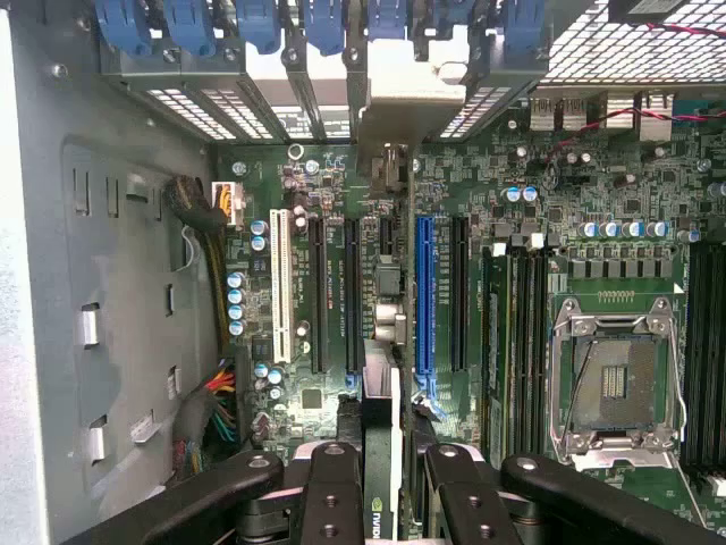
### which of point (514, 239) and point (353, 470) does the camera see from farther away
Options: point (353, 470) | point (514, 239)
point (514, 239)

### Estimate the true distance between the square silver-framed processor socket at (618, 380) and the green motherboard at (498, 169).
Options: 0.153 m | 0.036 m | 0.017 m | 0.074 m
0.153 m

### Estimate how far from the lens point (420, 257) is.
Options: 0.141 m | 0.266 m
0.266 m

